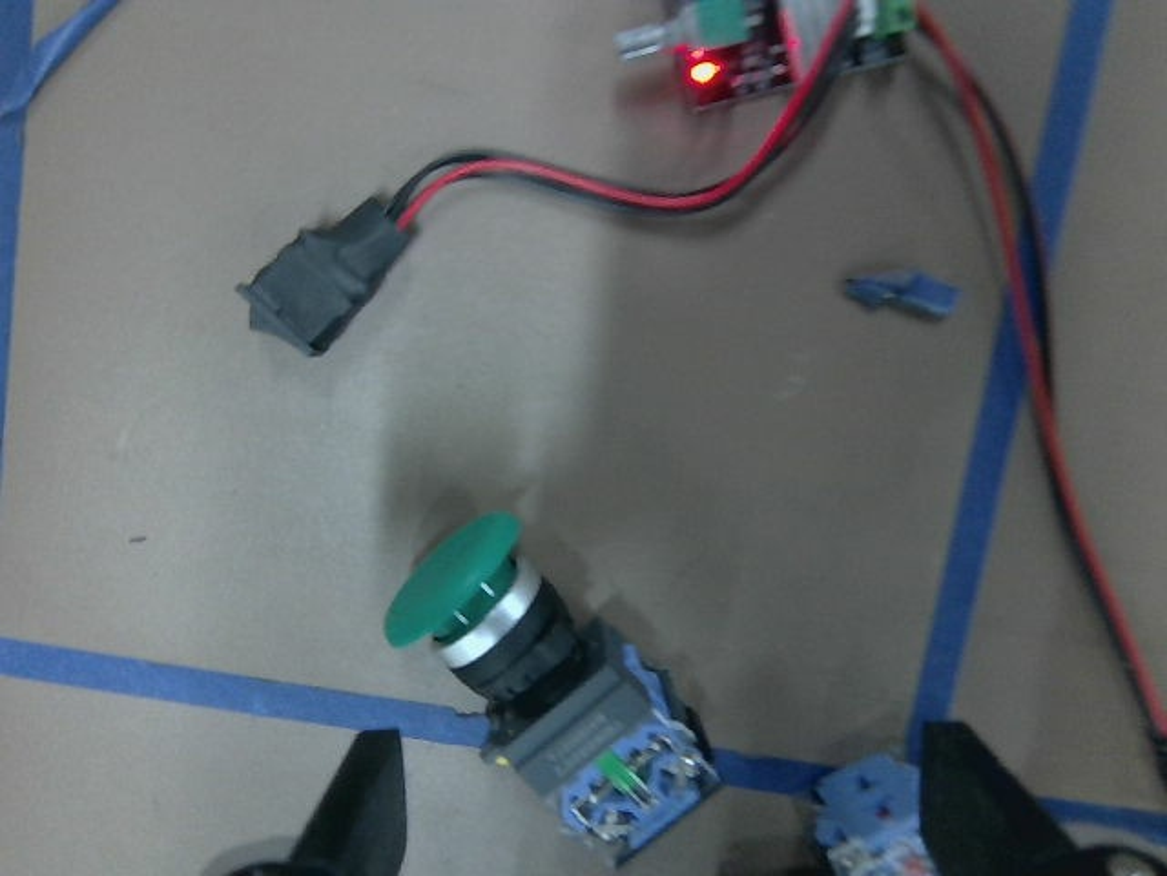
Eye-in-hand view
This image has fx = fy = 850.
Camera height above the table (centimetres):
20
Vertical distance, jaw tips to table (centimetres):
5
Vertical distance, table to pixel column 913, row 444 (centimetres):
0
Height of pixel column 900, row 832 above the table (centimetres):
3
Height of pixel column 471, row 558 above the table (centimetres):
3
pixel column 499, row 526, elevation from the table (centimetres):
2
